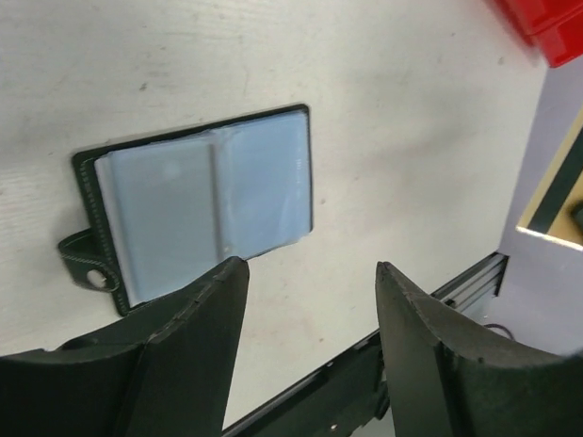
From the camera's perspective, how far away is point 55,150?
20.3 cm

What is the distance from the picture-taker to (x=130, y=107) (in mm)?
219

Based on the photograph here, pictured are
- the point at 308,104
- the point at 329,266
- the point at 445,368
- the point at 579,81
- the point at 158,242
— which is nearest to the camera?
the point at 445,368

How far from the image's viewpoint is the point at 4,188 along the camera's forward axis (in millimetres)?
195

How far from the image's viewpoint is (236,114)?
0.864 feet

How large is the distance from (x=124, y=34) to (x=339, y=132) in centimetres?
17.6

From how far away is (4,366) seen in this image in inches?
1.72

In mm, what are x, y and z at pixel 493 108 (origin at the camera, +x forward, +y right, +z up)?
(512, 263, 143)

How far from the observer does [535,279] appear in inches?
28.47

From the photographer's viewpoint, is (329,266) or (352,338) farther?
(352,338)

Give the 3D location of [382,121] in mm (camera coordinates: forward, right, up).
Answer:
(365, 83, 88)

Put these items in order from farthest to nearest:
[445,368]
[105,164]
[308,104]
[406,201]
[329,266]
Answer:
[406,201] > [329,266] > [308,104] > [105,164] > [445,368]

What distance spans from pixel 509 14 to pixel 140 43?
439mm

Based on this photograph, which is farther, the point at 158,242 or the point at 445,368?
the point at 158,242

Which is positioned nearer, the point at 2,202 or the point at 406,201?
the point at 2,202

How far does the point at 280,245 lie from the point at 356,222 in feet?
0.344

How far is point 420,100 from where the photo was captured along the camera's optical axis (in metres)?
0.395

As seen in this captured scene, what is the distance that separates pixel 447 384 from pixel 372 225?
357 millimetres

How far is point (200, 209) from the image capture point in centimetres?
26.1

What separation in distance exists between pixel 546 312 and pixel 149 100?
2.546ft

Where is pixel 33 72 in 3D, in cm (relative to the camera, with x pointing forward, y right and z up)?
(18.8, -11.3, 6.4)

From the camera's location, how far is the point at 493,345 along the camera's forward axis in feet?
0.230

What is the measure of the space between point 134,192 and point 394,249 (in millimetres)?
309
